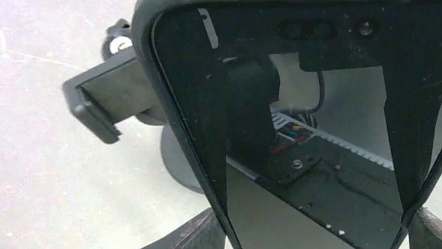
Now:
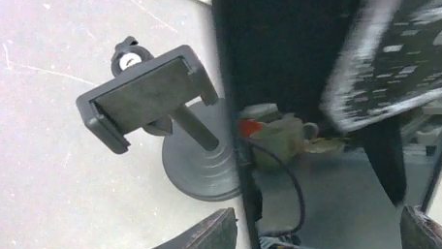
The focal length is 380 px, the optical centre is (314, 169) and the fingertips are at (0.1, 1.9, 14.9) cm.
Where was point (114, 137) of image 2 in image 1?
[102, 125]
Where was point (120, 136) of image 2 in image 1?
[110, 124]
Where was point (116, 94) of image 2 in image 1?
[105, 79]
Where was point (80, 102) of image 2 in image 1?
[66, 87]
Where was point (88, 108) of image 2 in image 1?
[74, 95]
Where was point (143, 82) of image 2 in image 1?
[133, 68]
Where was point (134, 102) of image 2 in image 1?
[124, 88]
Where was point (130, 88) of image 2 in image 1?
[119, 74]
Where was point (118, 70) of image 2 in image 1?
[108, 54]
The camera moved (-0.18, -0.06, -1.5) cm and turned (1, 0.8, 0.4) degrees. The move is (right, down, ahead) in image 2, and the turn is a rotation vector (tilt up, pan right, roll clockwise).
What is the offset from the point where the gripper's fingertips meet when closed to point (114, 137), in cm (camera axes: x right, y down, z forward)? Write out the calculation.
In image 1: (102, 125)
Lens distortion: small
Corrected for the turn = (102, 125) rotated by (-1, -0.8, -0.4) degrees = (95, 133)
Shift in x = 95 − 114 = -19 px
Pixels from centre = 95 − 314 = -219 px
Depth = (focal length × move right − pixels from centre × move ahead) ÷ shift = (380 × (-0.18) − (-219) × (-1.5)) ÷ (-19) = (-68.4 − 328.5) ÷ (-19) = -396.9 ÷ (-19) = 20.9 cm
Right of the camera ≈ -11.2 cm
Down from the camera ≈ -1.8 cm
Offset = (right, down, depth) − fingertips = (-11.2, -1.8, 20.9) − (0.1, 1.9, 14.9) = (-11.3, -3.7, 6.0) cm
Would closing now pinch that exact spot? no
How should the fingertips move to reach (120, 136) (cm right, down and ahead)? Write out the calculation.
In image 1: (110, 124)
Lens distortion: small
Corrected for the turn = (110, 124) rotated by (-1, -0.8, -0.4) degrees = (103, 132)
Shift in x = 103 − 120 = -17 px
Pixels from centre = 103 − 314 = -211 px
Depth = (focal length × move right − pixels from centre × move ahead) ÷ shift = (380 × (-0.18) − (-211) × (-1.5)) ÷ (-17) = (-68.4 − 316.5) ÷ (-17) = -384.9 ÷ (-17) = 22.6 cm
Right of the camera = (x − centre x) × depth ÷ focal length = (120 − 314) × 22.6 ÷ 380 = -11.5 cm
Down from the camera = (y − centre y) × depth ÷ focal length = (136 − 169) × 22.6 ÷ 380 = -2.0 cm
Offset = (right, down, depth) − fingertips = (-11.5, -2.0, 22.6) − (0.1, 1.9, 14.9) = (-11.6, -3.9, 7.7) cm
Would closing now pinch that exact spot? no
